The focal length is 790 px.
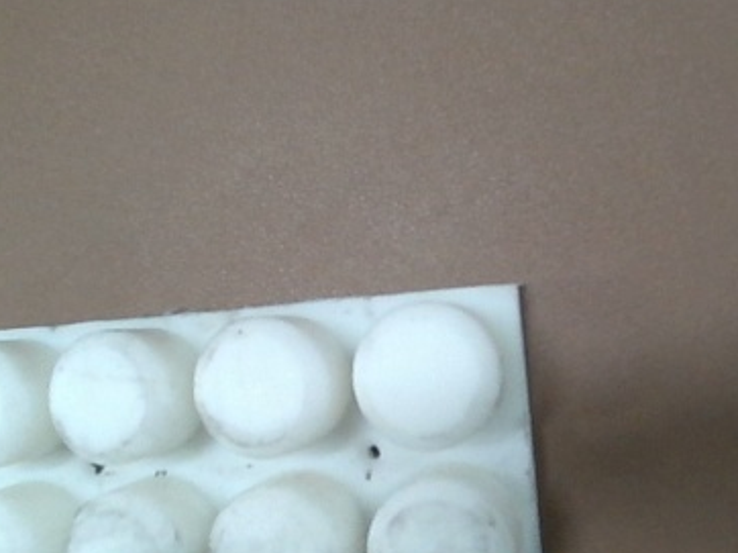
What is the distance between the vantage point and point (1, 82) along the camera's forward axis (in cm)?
19.6

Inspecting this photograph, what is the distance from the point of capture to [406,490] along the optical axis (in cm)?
14.8

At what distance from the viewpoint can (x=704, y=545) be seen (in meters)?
0.147

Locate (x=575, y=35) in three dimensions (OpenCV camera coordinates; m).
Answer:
(0.042, -0.048, 0.159)

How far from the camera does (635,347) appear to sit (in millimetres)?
153

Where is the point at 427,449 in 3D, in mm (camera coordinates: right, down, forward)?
(12, 34, 153)

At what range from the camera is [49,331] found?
187 millimetres

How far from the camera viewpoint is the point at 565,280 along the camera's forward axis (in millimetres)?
157

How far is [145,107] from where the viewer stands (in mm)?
185

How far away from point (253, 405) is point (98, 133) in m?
0.079

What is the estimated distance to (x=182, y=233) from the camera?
0.594ft

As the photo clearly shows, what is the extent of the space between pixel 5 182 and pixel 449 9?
4.42 inches

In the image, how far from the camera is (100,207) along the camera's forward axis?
0.614 feet

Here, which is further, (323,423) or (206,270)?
(206,270)

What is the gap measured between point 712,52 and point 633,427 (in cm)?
7.5

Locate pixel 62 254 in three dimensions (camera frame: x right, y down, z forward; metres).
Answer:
(-0.071, -0.005, 0.190)

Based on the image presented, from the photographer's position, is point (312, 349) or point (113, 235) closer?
point (312, 349)

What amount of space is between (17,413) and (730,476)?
0.146 m

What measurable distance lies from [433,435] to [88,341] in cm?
7.3

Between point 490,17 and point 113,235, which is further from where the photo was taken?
point 113,235

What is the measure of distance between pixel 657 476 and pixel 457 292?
54 millimetres
